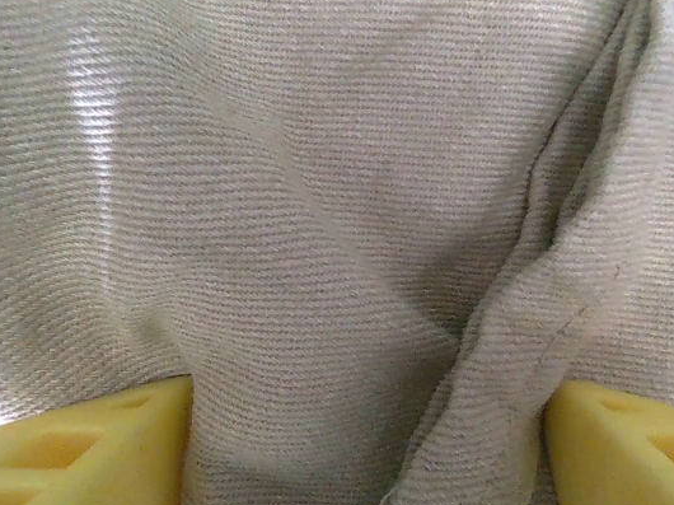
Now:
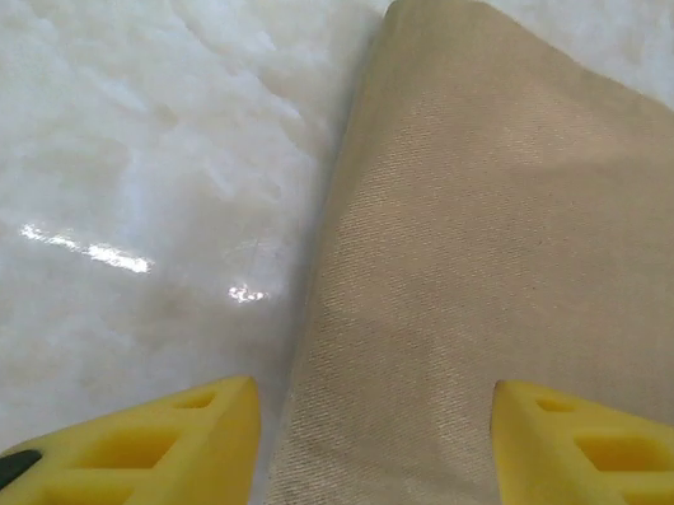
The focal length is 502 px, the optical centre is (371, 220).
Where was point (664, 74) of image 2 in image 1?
out of view
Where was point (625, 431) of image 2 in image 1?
on the gripper
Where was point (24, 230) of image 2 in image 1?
out of view
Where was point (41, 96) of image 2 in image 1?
out of view
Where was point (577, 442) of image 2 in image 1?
on the gripper
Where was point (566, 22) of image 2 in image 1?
out of view
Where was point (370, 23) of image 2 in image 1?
out of view
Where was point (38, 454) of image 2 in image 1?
on the gripper
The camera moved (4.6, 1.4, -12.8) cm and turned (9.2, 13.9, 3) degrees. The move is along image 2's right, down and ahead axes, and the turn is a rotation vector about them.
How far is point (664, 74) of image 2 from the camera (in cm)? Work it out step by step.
Same point in image 1: out of view, so can't triangulate
Depth by eye ≈ 31.7 cm
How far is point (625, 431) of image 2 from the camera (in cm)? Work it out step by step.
Same point in image 1: it moves with the camera, so can't triangulate
Depth by eye ≈ 7.1 cm
